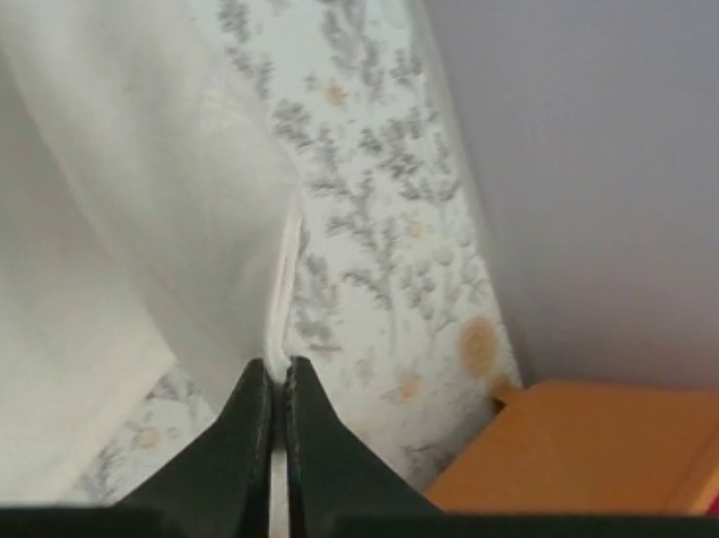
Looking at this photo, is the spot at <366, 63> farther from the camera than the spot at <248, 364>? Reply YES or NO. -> YES
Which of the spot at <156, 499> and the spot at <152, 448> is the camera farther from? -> The spot at <152, 448> is the more distant one.
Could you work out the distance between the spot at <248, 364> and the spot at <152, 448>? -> roughly 23.6 centimeters
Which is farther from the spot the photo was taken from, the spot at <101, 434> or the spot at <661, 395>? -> My answer is the spot at <661, 395>.
